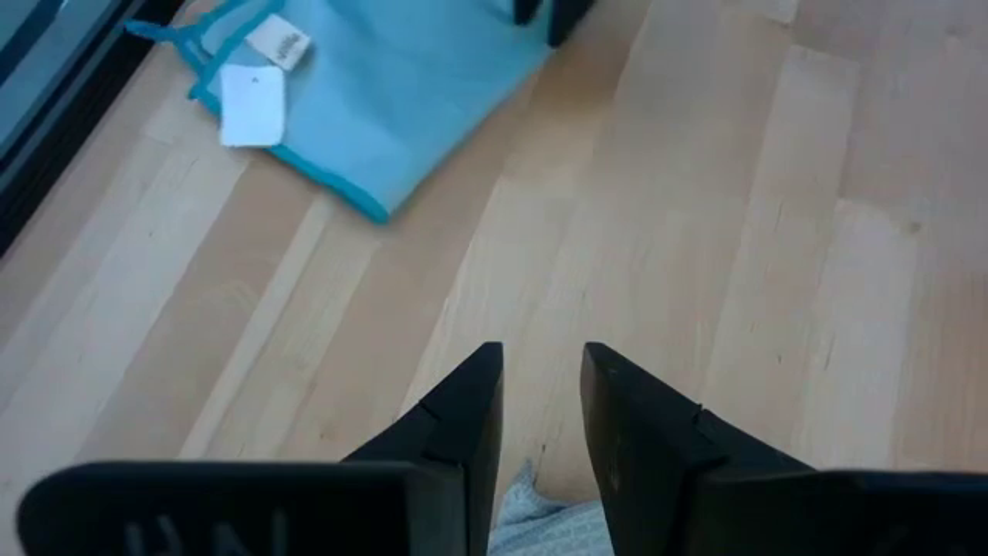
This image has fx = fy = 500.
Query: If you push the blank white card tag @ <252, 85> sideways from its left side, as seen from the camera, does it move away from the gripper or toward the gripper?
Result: toward the gripper
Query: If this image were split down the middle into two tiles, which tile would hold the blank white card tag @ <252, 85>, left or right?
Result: left
